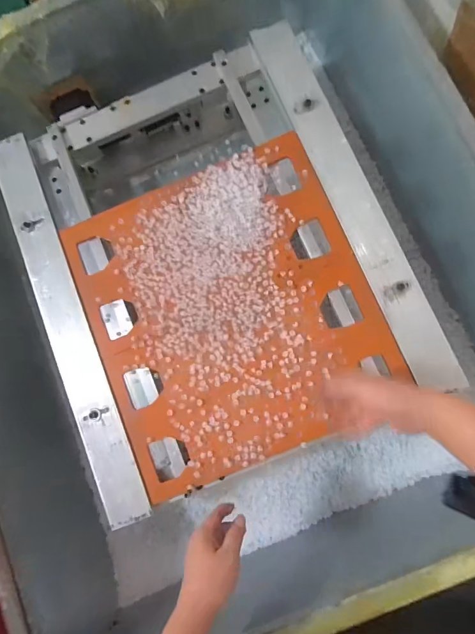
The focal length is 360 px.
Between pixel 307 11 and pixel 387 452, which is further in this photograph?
pixel 307 11

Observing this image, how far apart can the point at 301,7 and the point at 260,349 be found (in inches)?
28.47

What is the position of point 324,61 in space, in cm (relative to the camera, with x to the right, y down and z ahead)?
(18.0, -53.0, 74.7)

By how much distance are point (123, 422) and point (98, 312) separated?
180mm

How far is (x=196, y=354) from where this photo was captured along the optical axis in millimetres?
566

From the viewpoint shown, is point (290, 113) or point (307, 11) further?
point (307, 11)

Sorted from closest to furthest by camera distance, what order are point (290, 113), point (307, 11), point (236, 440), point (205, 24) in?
1. point (236, 440)
2. point (290, 113)
3. point (205, 24)
4. point (307, 11)

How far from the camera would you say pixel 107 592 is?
63.0 cm

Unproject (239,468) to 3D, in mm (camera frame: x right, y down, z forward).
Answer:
(2, 229, 544)

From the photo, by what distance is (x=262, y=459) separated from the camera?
538 mm

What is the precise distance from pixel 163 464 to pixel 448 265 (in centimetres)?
59.4

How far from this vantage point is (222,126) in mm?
771

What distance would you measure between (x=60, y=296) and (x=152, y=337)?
17.3 cm

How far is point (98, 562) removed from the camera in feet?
2.115

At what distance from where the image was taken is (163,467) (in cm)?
57.1

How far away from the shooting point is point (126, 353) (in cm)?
57.4

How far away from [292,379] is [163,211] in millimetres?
343

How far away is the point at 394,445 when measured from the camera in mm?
658

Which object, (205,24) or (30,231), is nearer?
(30,231)

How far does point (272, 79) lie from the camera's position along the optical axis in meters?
0.611

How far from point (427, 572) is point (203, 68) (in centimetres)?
83.1

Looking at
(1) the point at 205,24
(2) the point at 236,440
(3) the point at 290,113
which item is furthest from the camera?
(1) the point at 205,24

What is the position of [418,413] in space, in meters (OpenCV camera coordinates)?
(0.197, 0.105, 0.391)
